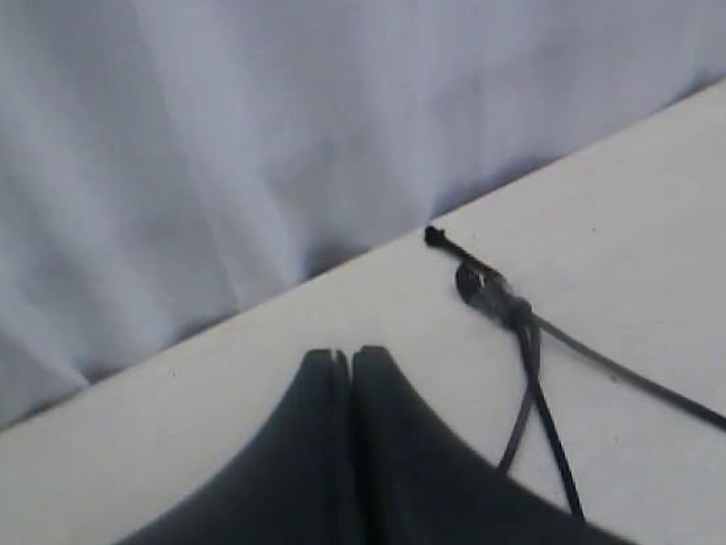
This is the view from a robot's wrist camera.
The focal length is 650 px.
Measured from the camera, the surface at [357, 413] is 0.100 m away.
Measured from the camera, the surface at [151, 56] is 0.395 m away.
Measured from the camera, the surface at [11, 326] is 0.446 m away.
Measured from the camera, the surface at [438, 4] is 0.475 m away.
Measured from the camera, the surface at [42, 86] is 0.377 m away.
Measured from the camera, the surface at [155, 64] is 0.399 m away.
